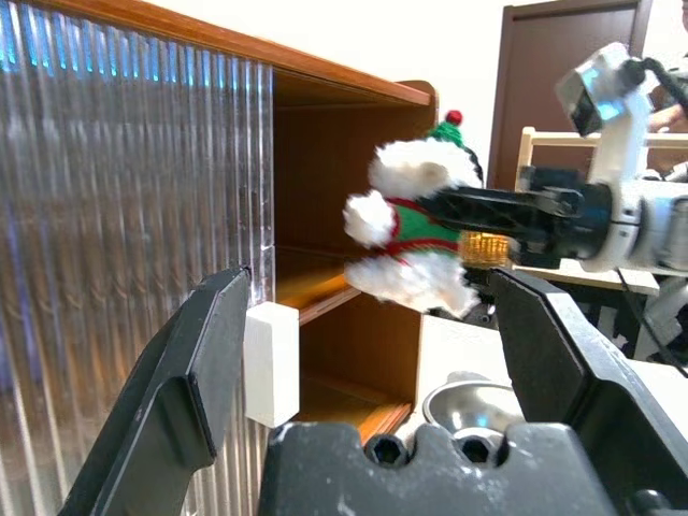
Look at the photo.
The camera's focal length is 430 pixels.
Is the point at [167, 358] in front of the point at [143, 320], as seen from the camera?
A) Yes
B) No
A
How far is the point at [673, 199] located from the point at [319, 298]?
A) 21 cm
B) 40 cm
A
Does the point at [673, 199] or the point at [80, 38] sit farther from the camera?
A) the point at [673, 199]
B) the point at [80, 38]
A
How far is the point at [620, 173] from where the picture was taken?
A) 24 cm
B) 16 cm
A
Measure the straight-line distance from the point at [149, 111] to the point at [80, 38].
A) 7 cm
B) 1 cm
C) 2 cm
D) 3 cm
D
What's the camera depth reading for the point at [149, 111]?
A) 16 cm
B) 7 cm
A
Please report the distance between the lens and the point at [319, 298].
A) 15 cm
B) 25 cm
B
